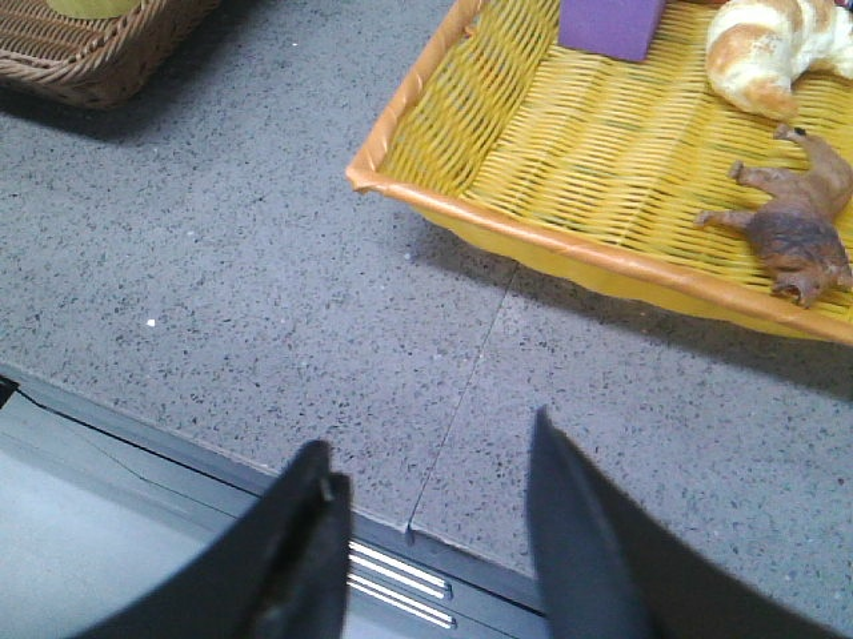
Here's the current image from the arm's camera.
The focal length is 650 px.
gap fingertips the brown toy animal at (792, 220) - 0.281 meters.
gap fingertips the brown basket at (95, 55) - 0.376 meters.
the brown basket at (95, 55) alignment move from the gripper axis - Left: 0.196 meters / up: 0.071 meters.
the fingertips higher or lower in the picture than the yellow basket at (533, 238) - Lower.
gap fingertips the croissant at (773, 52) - 0.379 meters.
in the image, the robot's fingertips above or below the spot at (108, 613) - Above.
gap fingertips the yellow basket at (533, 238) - 0.186 meters.
